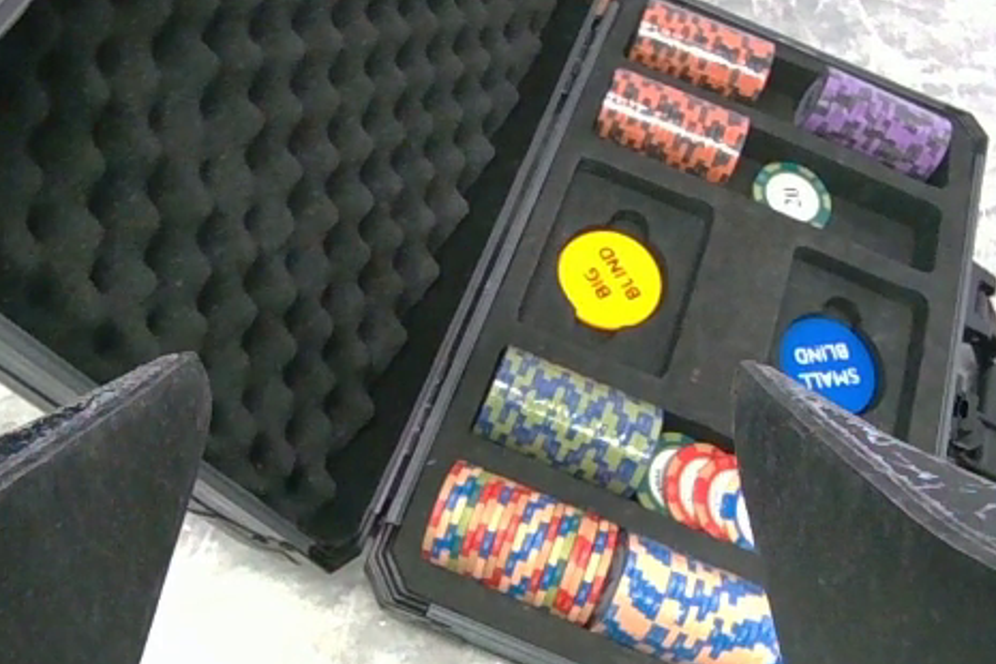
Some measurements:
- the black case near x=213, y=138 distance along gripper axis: 0.13 m
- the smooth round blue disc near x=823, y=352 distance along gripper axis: 0.16 m
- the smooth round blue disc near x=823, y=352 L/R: Right
